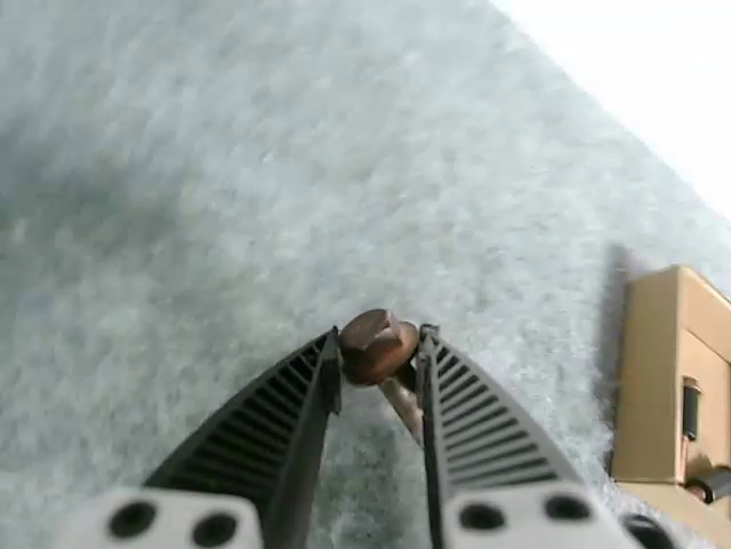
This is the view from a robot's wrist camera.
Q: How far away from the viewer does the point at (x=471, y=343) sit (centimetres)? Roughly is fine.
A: 29 centimetres
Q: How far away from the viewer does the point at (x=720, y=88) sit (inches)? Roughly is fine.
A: 16 inches
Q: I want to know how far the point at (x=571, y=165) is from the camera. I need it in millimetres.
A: 395 millimetres
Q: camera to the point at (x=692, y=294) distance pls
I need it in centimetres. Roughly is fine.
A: 37 centimetres
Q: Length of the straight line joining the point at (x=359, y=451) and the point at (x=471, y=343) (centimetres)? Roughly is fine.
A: 9 centimetres
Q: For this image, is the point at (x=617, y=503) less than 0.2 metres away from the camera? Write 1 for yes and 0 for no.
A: 0
